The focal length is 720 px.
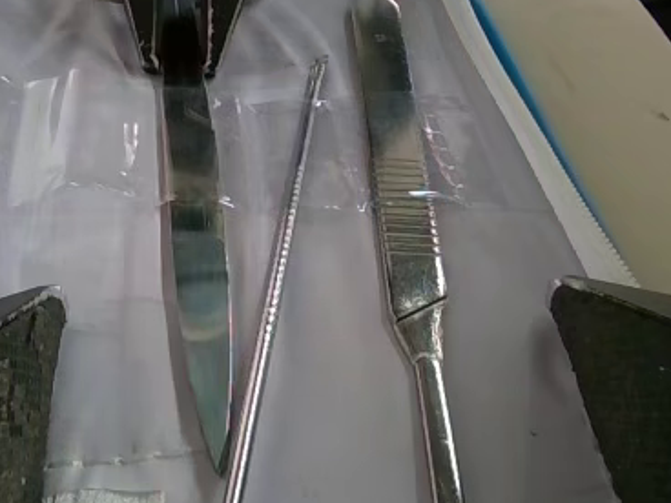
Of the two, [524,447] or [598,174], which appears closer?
[524,447]

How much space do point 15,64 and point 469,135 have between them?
0.270ft

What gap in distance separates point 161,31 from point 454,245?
69mm

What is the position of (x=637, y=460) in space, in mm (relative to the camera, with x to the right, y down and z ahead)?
(33, 23, 84)

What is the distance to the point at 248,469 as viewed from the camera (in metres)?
0.09

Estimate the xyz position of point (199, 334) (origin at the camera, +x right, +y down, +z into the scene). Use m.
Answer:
(-0.019, 0.011, 0.096)

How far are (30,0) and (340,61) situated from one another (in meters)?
0.06

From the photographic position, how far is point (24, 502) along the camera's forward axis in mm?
74

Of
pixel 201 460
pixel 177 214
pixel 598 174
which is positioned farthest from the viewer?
pixel 598 174

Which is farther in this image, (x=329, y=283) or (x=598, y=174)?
(x=598, y=174)

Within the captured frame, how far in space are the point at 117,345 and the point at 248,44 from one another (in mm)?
70

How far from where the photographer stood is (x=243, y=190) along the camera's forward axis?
11.4 cm

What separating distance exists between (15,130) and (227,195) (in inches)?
1.48

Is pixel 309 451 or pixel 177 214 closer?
pixel 309 451

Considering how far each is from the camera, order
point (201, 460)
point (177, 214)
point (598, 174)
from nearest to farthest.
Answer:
point (201, 460) < point (177, 214) < point (598, 174)

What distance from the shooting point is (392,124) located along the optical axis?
0.424ft

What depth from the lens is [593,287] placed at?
97 millimetres

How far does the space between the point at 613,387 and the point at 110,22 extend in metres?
0.11

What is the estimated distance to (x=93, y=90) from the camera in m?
0.12

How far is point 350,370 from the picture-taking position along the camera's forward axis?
0.10 meters

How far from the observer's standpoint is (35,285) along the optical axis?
0.10 m

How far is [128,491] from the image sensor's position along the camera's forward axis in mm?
83

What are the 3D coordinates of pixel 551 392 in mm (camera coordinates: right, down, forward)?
(28, 19, 100)
